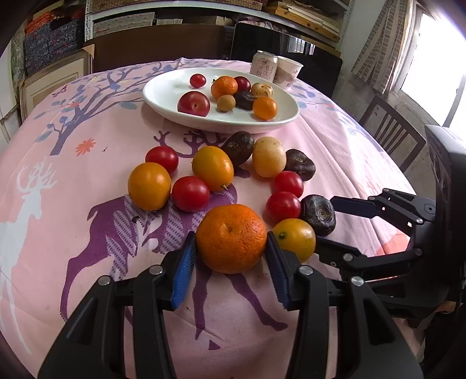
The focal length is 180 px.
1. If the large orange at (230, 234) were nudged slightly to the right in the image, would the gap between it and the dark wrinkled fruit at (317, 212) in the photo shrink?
Yes
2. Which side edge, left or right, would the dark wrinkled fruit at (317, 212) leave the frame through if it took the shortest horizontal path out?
Right
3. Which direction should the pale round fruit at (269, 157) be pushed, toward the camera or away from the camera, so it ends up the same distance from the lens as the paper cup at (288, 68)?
Away from the camera
